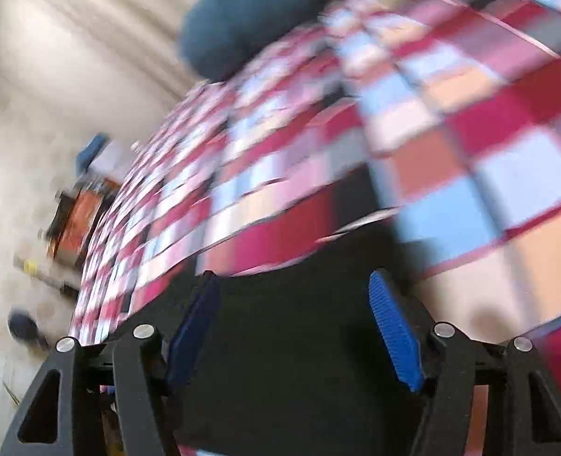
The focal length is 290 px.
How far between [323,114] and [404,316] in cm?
32.1

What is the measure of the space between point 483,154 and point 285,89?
401 millimetres

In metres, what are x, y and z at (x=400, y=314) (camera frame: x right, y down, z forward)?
(0.037, 0.028, 0.082)

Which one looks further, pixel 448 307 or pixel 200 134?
pixel 200 134

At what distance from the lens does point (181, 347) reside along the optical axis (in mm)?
73

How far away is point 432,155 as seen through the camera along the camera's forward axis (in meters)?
0.200

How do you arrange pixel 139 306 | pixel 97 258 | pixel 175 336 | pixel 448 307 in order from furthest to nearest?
pixel 97 258
pixel 139 306
pixel 448 307
pixel 175 336

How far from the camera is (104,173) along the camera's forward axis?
1917 mm

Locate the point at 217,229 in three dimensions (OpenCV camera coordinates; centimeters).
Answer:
(-8.9, 0.3, 40.2)

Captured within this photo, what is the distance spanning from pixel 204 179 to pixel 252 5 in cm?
45.7

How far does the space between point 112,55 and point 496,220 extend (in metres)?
1.900

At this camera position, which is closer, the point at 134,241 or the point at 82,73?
the point at 134,241

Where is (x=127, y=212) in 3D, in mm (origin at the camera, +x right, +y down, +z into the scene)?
(-573, -46, 969)

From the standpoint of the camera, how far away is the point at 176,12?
115.9cm

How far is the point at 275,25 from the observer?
1.936 feet

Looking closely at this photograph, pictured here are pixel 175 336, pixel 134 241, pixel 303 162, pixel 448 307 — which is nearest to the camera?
pixel 175 336

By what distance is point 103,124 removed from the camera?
1773 millimetres

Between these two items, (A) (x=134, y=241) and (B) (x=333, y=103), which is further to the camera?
(A) (x=134, y=241)

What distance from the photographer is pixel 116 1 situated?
1.039 metres

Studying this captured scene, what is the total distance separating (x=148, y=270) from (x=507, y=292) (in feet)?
1.859

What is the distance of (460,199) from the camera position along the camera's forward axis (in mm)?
167

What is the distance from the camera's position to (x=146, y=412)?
4.8cm

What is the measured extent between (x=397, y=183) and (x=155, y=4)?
1.664m
